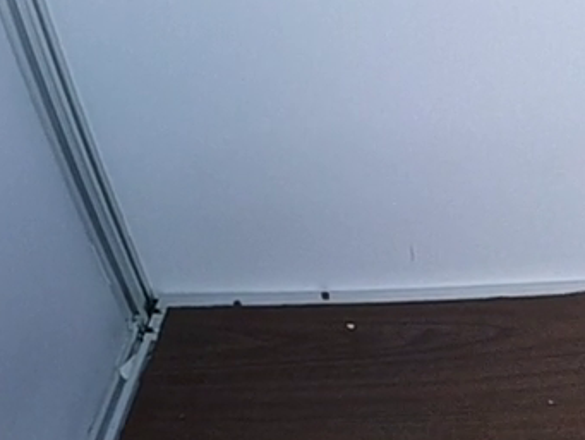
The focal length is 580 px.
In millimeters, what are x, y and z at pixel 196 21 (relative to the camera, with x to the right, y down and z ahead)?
(-81, -171, 473)

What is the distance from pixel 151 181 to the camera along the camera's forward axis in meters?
0.573

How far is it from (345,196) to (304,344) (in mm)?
147

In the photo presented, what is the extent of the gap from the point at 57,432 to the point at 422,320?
14.37 inches

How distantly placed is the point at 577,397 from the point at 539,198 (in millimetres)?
191

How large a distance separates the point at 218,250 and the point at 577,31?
1.355 ft

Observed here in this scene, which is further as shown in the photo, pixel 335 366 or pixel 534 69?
pixel 335 366

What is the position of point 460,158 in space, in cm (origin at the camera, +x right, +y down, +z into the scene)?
(15.5, -5.6, 51.6)

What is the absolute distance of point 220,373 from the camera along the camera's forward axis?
1.750ft

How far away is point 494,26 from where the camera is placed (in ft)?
1.454

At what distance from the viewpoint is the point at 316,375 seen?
1.690ft

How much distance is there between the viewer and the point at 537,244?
0.555 metres

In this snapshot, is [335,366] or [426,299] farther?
[426,299]

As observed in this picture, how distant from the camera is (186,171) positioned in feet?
1.836

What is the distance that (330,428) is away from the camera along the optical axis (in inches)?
18.33

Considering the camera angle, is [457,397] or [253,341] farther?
[253,341]

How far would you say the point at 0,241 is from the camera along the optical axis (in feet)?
1.406

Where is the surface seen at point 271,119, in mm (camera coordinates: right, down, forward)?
(-18, -91, 519)

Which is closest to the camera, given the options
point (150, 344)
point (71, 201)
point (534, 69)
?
point (534, 69)

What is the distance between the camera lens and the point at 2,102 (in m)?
0.440

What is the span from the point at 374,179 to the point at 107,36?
280 mm

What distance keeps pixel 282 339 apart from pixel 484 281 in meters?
0.221

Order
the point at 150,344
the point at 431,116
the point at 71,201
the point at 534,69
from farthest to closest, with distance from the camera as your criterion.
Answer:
the point at 150,344 > the point at 71,201 > the point at 431,116 > the point at 534,69
